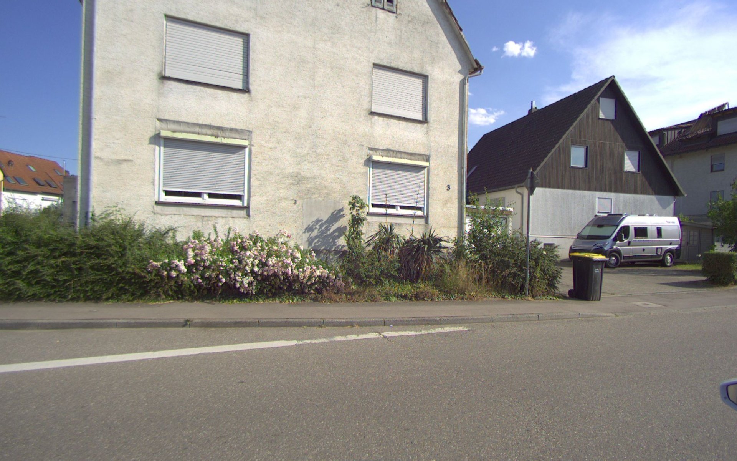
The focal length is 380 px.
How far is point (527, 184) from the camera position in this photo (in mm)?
8707

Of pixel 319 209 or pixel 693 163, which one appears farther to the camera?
pixel 693 163

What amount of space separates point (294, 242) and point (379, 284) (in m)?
2.02

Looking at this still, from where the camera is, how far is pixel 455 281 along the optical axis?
8382 mm

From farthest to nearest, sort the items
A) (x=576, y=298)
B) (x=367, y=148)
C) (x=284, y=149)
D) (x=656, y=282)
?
(x=656, y=282) > (x=367, y=148) > (x=284, y=149) > (x=576, y=298)

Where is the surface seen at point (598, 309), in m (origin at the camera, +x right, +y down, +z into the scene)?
(4.54, 1.47, 7.55)

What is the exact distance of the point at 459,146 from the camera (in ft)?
39.8

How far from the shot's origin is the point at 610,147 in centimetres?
2194

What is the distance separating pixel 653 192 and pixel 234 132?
24.5 meters

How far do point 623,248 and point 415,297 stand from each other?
1540cm

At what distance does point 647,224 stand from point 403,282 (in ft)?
55.1

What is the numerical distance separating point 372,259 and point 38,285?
6002 millimetres

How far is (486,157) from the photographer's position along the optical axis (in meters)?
27.7

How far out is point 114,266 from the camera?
7.06 metres

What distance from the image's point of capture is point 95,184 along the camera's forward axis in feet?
26.7

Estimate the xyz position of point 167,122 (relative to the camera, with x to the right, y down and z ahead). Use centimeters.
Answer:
(-469, -245, 870)

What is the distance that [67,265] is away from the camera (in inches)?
266

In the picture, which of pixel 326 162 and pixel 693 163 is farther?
pixel 693 163

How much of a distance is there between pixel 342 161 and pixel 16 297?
23.6ft

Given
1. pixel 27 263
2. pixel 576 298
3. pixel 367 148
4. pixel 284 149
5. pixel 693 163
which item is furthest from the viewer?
pixel 693 163

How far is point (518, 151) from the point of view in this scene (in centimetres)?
2364

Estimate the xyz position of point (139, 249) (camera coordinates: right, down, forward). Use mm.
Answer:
(-4355, 301, 7092)

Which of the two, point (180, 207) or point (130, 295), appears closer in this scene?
point (130, 295)
